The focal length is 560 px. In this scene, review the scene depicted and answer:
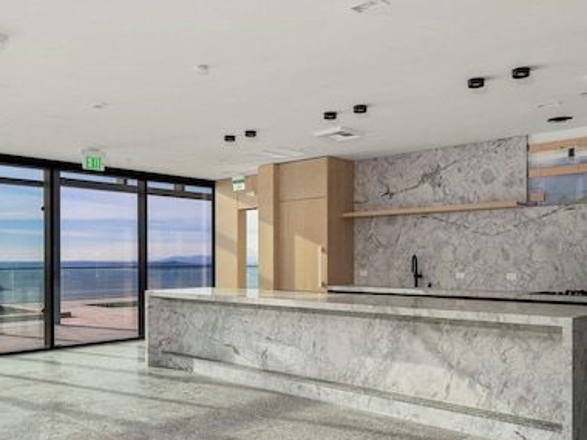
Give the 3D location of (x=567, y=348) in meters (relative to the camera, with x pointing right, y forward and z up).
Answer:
(1.72, 3.40, -0.81)

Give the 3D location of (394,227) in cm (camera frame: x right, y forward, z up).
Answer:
(142, 779, -12)

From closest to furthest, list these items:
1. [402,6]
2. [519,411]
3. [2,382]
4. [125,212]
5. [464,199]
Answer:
[402,6] → [519,411] → [2,382] → [464,199] → [125,212]

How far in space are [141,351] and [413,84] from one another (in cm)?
539

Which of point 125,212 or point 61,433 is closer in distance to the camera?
point 61,433

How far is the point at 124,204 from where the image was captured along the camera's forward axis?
9372 millimetres

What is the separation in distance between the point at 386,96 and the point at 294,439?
307 centimetres

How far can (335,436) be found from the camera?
399 cm

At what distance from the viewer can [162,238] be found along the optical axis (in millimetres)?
9773

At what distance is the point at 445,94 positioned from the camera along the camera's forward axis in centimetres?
503

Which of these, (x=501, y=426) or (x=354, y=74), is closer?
(x=501, y=426)

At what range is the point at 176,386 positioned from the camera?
5605 mm

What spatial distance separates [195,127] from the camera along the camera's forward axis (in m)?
6.34

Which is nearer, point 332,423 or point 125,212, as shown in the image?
point 332,423

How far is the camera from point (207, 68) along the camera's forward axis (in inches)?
173

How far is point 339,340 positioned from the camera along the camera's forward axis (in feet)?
16.5

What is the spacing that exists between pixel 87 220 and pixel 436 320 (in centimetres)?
632

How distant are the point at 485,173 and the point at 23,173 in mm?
6382

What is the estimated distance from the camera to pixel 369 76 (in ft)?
15.0

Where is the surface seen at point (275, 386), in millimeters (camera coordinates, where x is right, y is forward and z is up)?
(-173, 5348, -1638)

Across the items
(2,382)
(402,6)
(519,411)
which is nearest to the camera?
(402,6)

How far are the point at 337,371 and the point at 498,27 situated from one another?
3113 millimetres

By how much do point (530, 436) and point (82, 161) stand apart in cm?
665
